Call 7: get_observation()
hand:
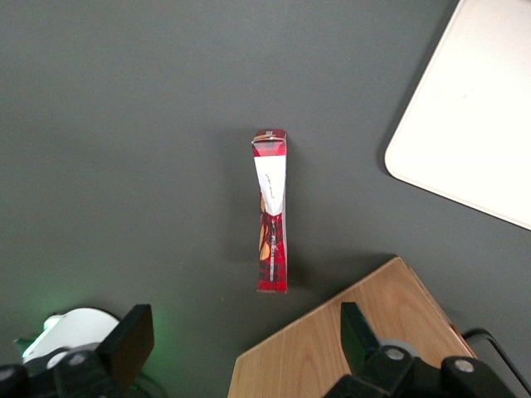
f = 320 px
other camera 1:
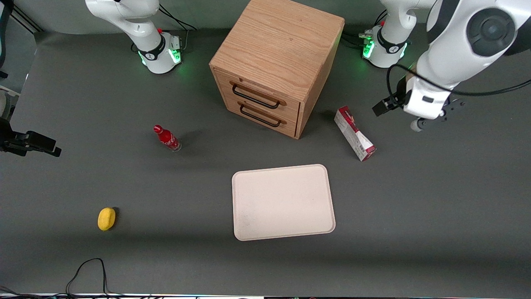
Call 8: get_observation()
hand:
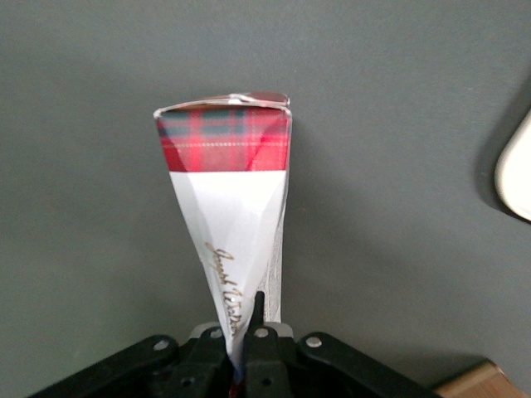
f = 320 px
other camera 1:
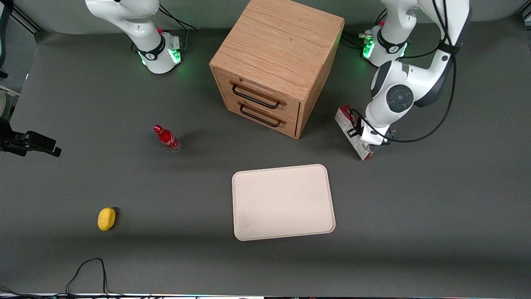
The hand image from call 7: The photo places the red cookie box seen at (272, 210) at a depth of 15 in.
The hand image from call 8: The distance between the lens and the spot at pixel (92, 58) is 8 in.
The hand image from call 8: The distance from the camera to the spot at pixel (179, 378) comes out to 3 in.
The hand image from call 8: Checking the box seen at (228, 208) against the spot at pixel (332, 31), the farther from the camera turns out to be the spot at pixel (332, 31).
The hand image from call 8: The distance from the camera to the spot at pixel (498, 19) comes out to 8 in.
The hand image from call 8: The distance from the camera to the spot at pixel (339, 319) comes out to 10 in.
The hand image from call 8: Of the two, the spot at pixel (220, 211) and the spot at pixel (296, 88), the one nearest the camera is the spot at pixel (220, 211).
